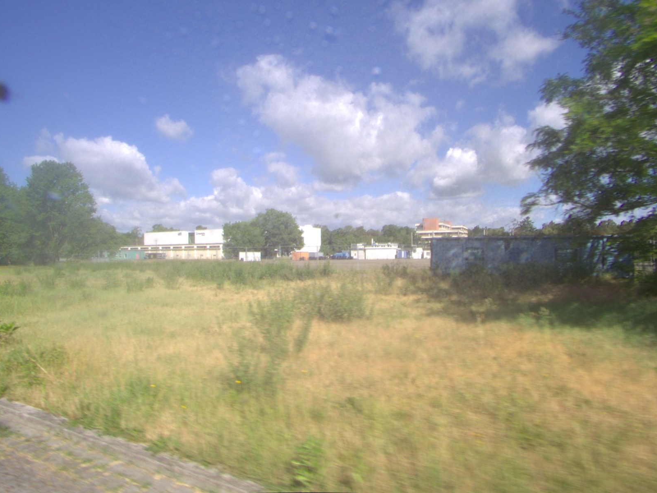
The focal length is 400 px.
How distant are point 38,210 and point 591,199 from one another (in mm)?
48207

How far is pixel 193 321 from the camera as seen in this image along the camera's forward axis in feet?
28.3

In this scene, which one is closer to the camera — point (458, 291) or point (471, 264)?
point (458, 291)

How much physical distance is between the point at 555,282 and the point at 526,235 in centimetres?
313

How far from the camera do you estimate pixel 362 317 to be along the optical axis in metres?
8.68

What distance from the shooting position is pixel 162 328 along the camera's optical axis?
24.3 ft

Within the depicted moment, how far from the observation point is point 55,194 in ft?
135

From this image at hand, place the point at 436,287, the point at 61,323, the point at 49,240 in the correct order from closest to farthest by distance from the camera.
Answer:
1. the point at 61,323
2. the point at 436,287
3. the point at 49,240

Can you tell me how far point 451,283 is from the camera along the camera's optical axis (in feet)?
47.9

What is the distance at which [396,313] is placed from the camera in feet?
30.4

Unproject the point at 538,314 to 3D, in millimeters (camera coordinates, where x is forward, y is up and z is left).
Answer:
(7959, -1258, -4011)

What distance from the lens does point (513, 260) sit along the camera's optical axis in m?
15.5

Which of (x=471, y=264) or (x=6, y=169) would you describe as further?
(x=6, y=169)

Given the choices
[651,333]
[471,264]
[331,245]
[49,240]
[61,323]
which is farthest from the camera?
[49,240]

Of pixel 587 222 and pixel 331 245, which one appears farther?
pixel 331 245

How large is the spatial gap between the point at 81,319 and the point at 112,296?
16.2ft

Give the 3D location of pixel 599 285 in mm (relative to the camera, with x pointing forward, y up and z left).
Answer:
(11763, -1050, -7565)

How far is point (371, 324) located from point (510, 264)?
890 cm

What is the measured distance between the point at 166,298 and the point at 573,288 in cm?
1146

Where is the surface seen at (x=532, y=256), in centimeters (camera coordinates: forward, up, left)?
(1523, -34, -745)

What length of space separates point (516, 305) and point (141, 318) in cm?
814

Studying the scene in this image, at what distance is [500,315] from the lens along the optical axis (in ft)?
27.3

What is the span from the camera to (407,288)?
46.6 feet
